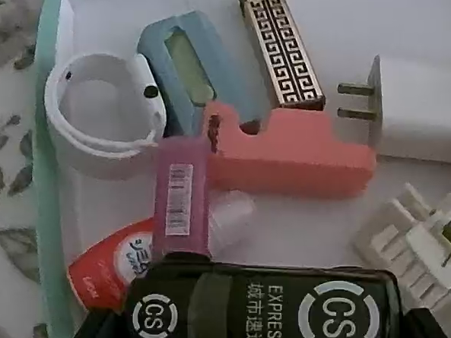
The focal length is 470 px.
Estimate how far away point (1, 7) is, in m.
0.24
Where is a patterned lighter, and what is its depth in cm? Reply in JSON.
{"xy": [278, 44], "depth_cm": 20.3}
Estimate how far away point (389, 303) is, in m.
0.10
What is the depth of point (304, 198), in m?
0.19
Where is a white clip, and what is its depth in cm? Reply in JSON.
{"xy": [424, 244], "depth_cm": 14.1}
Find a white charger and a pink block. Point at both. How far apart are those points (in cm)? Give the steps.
White charger: at (417, 108), depth ≈ 17.8 cm
Pink block: at (292, 156), depth ≈ 17.7 cm
Difference across the image ≈ 5.5 cm
Depth difference = 17.8 - 17.7 = 0.1 cm
Straight-line distance = sqrt(difference across the image^2 + depth difference^2) = sqrt(5.5^2 + 0.1^2) = 5.5 cm
